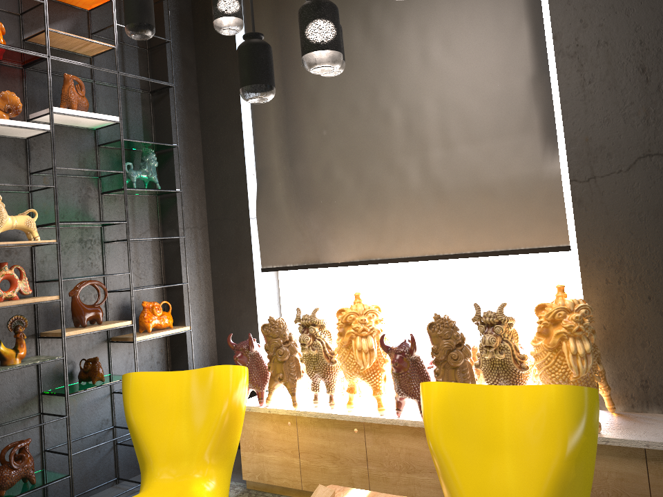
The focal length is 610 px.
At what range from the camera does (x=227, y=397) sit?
3.11 metres

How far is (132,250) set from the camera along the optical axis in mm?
4400

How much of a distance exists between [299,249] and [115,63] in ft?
5.82

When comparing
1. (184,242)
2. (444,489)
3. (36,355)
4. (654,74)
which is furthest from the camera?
(184,242)

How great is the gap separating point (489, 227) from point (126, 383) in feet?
7.05

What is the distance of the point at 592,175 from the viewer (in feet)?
9.86

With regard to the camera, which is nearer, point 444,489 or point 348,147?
point 444,489

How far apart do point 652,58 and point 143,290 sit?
3526 mm

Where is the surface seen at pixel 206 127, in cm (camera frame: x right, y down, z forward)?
(-98, -95, 475)

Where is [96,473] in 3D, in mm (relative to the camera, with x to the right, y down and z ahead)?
(-1516, 1443, 4076)

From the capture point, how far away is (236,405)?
314 cm

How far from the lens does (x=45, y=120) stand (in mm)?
3839

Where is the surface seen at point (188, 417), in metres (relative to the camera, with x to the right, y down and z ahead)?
(-0.72, 0.84, 3.14)

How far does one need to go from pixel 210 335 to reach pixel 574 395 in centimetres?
315

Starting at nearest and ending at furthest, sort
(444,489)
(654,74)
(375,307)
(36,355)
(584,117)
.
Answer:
(444,489)
(654,74)
(584,117)
(375,307)
(36,355)

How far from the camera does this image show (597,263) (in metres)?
3.02

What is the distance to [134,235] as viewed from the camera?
4424 millimetres

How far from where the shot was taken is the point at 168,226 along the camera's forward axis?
4.60m

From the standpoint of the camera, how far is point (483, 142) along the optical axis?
139 inches

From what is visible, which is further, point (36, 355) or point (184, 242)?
point (184, 242)

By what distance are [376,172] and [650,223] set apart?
5.41ft

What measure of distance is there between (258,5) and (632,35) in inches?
104

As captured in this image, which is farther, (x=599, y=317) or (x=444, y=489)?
(x=599, y=317)
